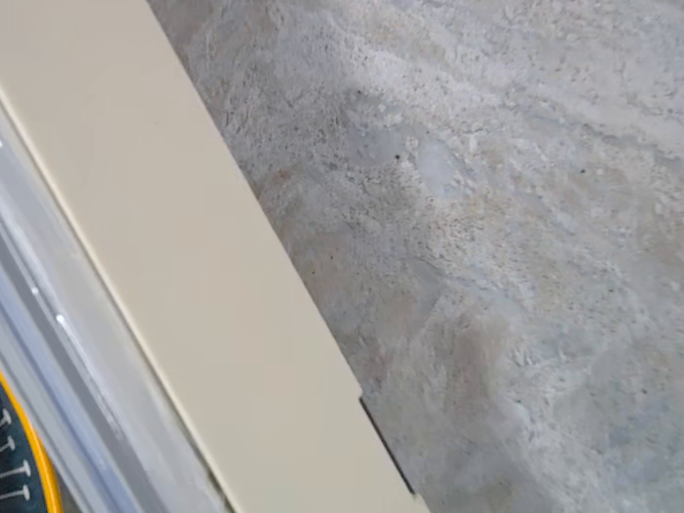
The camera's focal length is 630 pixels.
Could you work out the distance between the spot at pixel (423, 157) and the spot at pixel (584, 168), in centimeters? 6.0 centimeters
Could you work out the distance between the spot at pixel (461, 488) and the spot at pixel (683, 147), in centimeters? 14.3 centimeters
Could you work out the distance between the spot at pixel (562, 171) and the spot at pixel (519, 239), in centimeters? 2.9 centimeters
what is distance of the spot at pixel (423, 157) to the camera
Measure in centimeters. 24.1 centimeters
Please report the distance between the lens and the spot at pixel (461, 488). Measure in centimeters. 23.1 centimeters
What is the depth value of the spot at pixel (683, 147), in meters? 0.255 meters
